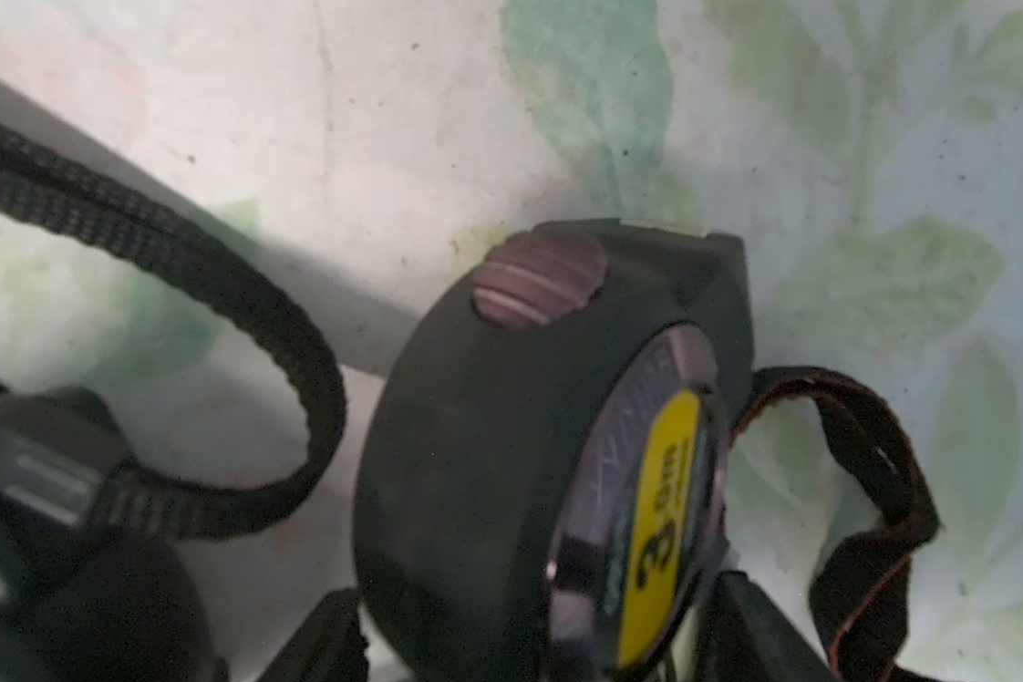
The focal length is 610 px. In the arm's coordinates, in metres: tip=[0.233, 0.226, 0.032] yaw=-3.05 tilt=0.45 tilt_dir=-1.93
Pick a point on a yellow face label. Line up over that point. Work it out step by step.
Yellow face label: pixel (659, 534)
Spot straight below the gripper: (529, 612)
Error right in the image ≈ 0.016 m
Error up in the image ≈ 0.017 m
Image right, in the arm's axes = (cos(yaw), sin(yaw)) = (cos(-3.05), sin(-3.05)) = (-0.996, -0.091)
Image up, in the arm's axes = (-sin(yaw), cos(yaw)) = (0.091, -0.996)
Move = error right × image right + error up × image up = 0.016 × (-0.996, -0.091) + 0.017 × (0.091, -0.996) = (-0.014, -0.018) m
New position = tip + move = (0.233, 0.226) + (-0.014, -0.018) = (0.219, 0.208) m
Distance to move = √((-0.014)² + (-0.018)²) = 0.023 m
Lined up already (within 0.02 m)? 0.023 ≥ 0.02, so no
